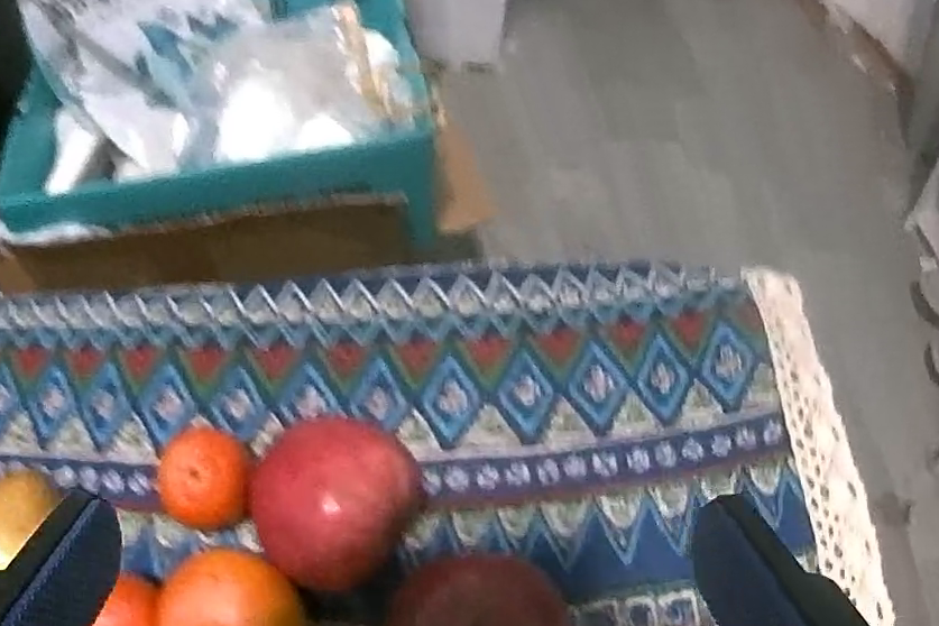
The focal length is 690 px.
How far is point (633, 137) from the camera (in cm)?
105.0
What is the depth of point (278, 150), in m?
0.505
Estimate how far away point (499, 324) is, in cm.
35.2
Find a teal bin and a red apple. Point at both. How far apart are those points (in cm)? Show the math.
Teal bin: at (397, 162), depth ≈ 49.8 cm
Red apple: at (335, 491), depth ≈ 25.2 cm
Gap in the image plane ≈ 17.6 cm
Depth gap = 49.8 − 25.2 = 24.6 cm
Distance = √(gap in the image plane² + depth gap²) = √(17.6² + 24.6²) = 30.2 cm
